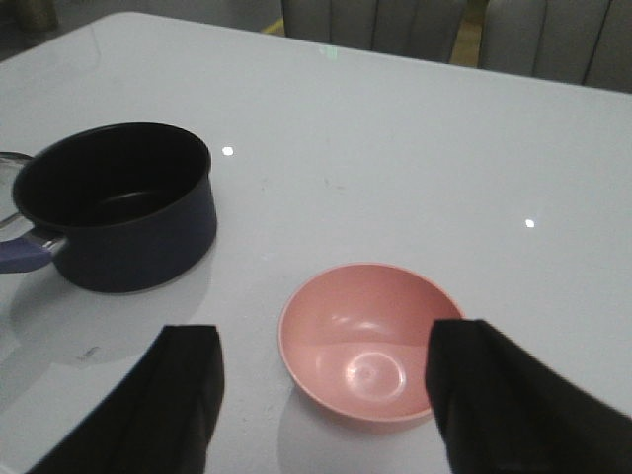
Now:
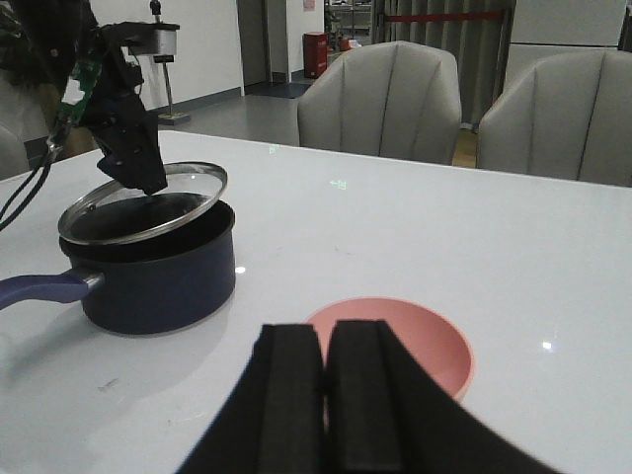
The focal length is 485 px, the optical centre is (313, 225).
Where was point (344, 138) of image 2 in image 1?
[333, 24]
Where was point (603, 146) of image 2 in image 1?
[619, 33]
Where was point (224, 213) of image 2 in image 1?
[199, 155]
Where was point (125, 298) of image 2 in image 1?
[97, 261]
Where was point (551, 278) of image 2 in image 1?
[553, 215]
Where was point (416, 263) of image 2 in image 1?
[411, 197]
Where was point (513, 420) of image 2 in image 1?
hidden
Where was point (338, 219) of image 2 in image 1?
[327, 140]
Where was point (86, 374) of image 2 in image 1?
[65, 342]
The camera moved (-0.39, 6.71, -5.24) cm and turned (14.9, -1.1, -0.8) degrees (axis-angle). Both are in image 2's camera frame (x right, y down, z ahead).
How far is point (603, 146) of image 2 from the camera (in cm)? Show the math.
In image 1: (619, 33)
Lens distortion: small
With the camera's turn undone = (619, 33) rotated by (-14.9, 1.1, 0.8) degrees = (614, 171)
Parallax in y = 171 - 146 = 25 px
Pixels from centre = 171 - 225 = -54 px
Depth = (focal length × move down - pixels from centre × move ahead) / parallax = (485 × 6.71 - (-54) × (-5.24)) / 25 = (3254.35 - 282.96) / 25 = 2971.39 / 25 = 118.9 cm
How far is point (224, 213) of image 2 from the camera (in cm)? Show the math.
In image 1: (199, 155)
Lens distortion: small
With the camera's turn undone = (199, 155) rotated by (-14.9, 1.1, 0.8) degrees = (209, 280)
Parallax in y = 280 - 213 = 67 px
Pixels from centre = 280 - 225 = 55 px
Depth = (focal length × move down - pixels from centre × move ahead) / parallax = (485 × 6.71 - 55 × (-5.24)) / 67 = (3254.35 - (-288.2)) / 67 = 3542.55 / 67 = 52.9 cm
